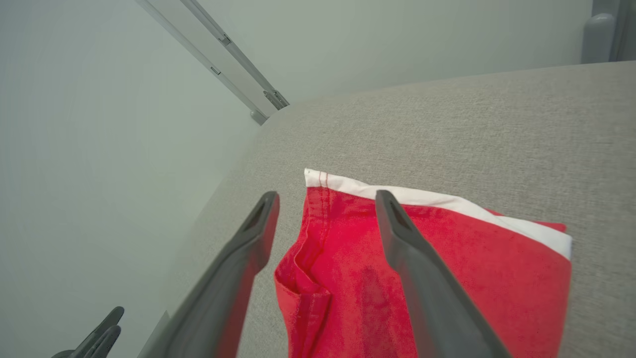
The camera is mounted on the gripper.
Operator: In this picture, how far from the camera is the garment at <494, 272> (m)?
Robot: 0.151 m.
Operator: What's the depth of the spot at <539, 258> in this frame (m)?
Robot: 0.143 m.
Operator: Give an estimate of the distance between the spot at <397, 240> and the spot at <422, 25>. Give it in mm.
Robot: 585 mm.
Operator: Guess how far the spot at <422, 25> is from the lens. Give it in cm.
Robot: 50.8 cm.
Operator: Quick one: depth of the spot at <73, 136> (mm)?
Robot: 559 mm.
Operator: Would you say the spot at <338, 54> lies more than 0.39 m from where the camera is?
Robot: Yes.
